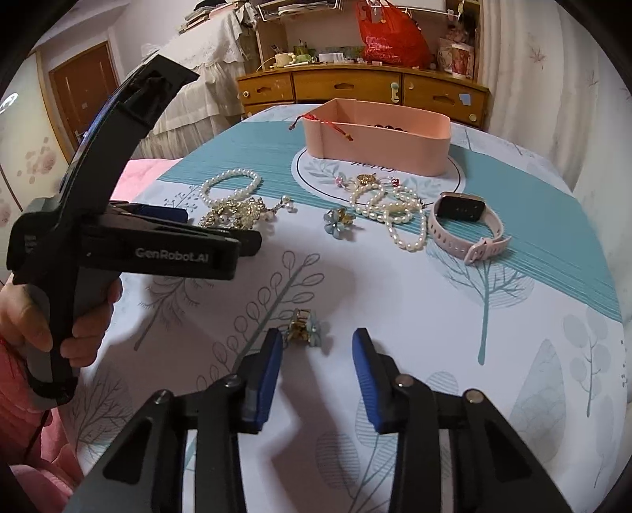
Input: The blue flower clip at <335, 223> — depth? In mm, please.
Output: around 179 millimetres
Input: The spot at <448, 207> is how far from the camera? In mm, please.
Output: around 174 millimetres
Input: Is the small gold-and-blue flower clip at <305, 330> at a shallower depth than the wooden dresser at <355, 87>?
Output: yes
